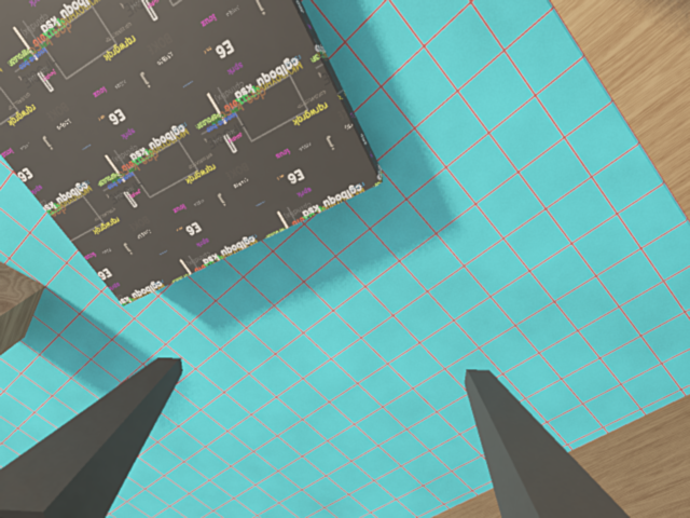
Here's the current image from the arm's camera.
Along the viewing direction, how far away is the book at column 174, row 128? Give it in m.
0.195 metres
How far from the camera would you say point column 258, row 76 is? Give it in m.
0.183 metres
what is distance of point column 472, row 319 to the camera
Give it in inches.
10.0 inches
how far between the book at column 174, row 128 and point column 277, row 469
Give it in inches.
10.0 inches
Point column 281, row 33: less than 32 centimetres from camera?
yes
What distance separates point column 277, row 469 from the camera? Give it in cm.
32.0 centimetres
